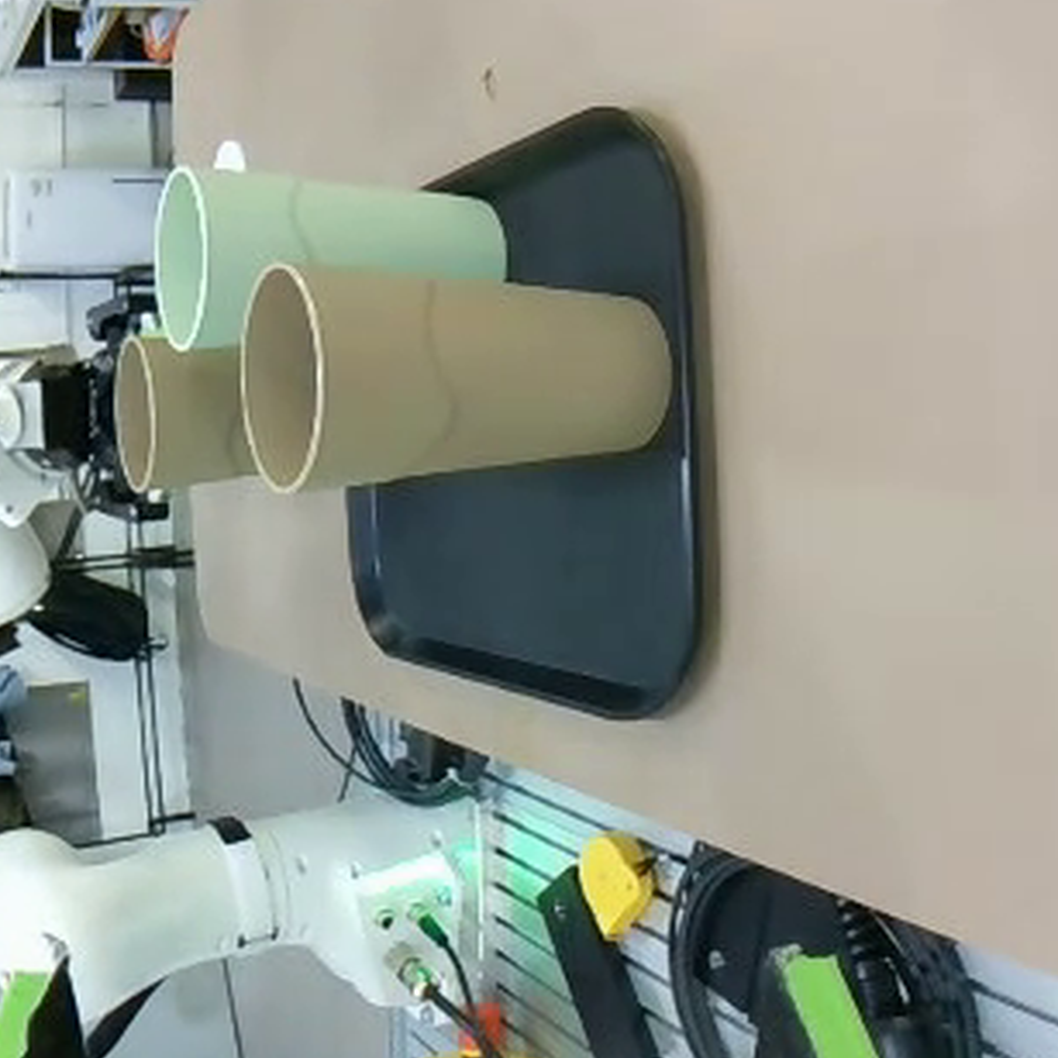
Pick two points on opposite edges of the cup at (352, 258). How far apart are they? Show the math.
True size ≈ 17.3 cm
Edge pixels: (156, 258), (504, 258)
Size in the image = 504 - 156 = 348 px
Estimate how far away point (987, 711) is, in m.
0.368
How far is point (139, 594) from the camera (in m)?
4.361
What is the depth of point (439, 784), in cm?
101.2
